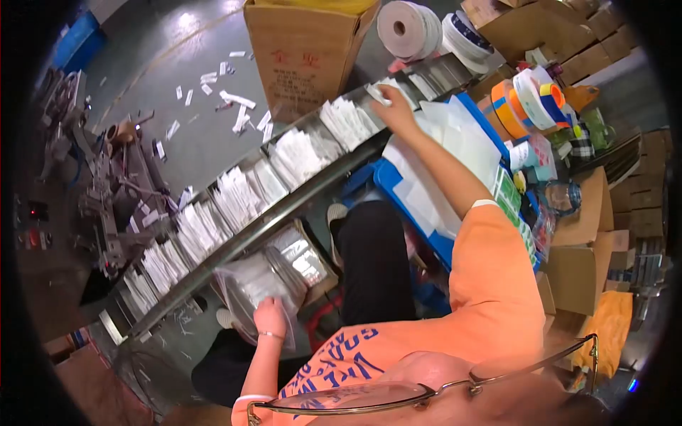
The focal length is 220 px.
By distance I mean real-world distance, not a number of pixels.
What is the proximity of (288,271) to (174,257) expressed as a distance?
36.6 centimetres

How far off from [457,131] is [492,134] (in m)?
0.206

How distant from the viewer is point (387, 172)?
433mm

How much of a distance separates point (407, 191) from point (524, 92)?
0.525 m

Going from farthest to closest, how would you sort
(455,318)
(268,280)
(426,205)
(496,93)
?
(496,93) → (268,280) → (426,205) → (455,318)

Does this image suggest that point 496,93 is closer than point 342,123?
No

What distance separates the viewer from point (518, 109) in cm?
53.7

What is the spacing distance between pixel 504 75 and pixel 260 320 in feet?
4.665

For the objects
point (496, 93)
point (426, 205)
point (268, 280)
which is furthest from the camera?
point (496, 93)

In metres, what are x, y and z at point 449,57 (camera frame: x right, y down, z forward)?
(0.391, -0.576, 0.620)

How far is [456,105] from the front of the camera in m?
0.505

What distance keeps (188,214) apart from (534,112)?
99.3 centimetres

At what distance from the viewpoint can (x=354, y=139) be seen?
474 mm

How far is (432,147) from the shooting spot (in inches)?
13.57

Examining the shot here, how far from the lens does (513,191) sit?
1.688 feet

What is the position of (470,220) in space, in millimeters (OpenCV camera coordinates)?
(187, 19, 296)

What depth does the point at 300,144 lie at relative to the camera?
0.466 metres

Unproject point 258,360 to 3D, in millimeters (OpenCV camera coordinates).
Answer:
(-179, 306, 331)

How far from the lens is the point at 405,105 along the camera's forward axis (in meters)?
0.370

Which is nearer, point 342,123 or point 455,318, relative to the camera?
point 455,318

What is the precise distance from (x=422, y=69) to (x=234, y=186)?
0.713m

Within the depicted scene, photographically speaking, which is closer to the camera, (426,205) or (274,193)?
(426,205)

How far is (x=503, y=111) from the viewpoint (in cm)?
55.3
